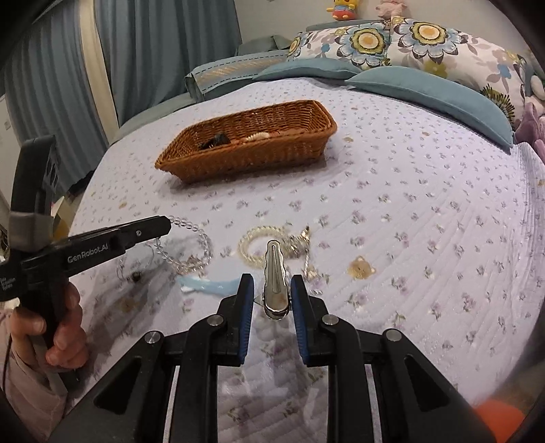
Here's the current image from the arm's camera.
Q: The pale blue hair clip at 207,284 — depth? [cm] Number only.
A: 18.0
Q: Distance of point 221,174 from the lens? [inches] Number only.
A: 12.9
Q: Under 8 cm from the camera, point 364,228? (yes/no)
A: no
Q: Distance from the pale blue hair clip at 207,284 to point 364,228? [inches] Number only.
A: 6.3
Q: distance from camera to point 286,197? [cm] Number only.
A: 25.6
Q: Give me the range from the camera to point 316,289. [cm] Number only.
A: 16.1
